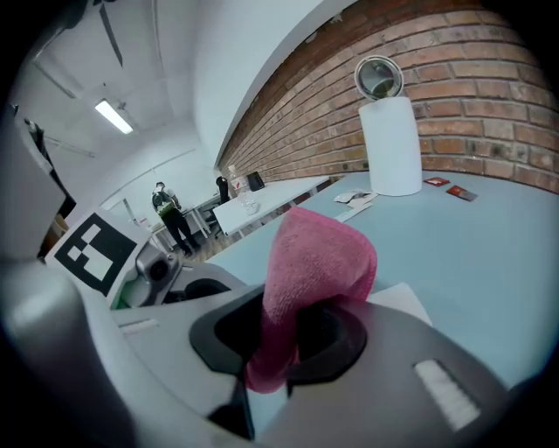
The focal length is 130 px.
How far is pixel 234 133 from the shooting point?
1410 mm

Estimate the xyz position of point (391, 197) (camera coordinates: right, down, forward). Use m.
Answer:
(0.259, -0.055, 0.258)

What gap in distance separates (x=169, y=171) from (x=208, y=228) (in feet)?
6.096

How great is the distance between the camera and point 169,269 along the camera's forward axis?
0.092 meters

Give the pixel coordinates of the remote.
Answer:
(396, 303)

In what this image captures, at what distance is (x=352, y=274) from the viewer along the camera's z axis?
0.237 feet

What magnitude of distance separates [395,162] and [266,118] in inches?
37.65

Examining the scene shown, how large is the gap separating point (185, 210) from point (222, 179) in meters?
1.225

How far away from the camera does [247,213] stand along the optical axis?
53.5 cm

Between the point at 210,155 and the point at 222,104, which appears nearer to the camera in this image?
the point at 222,104

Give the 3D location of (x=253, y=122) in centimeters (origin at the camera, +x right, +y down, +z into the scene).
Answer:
(-25.0, -85.9, 98.4)

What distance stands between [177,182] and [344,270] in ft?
13.046

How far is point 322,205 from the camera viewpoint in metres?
0.357

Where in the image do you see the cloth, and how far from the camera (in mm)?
[318,253], 80 mm

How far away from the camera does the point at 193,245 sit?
238.4cm

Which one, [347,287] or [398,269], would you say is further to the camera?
[398,269]

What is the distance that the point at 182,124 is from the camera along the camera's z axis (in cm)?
253.6

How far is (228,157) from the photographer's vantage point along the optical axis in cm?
207.2

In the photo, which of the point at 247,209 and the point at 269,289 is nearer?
the point at 269,289
